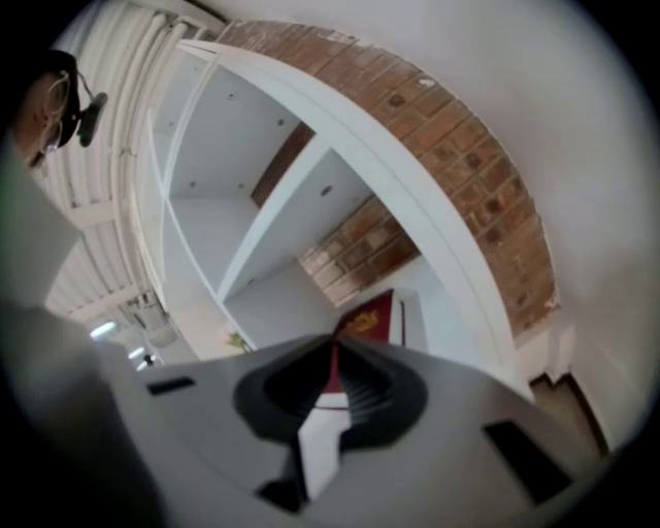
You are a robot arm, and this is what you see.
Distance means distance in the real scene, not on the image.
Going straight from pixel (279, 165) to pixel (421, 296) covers 0.538 m.
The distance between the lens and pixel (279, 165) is 0.437 m.
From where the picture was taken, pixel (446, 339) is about 0.190 m away.
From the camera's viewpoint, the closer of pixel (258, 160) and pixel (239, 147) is pixel (239, 147).
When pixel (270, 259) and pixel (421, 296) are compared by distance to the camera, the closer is pixel (270, 259).
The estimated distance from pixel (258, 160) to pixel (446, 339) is 0.529 m.
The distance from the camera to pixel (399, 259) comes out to 0.396 m.
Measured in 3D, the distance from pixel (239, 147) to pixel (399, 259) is 0.465 m.
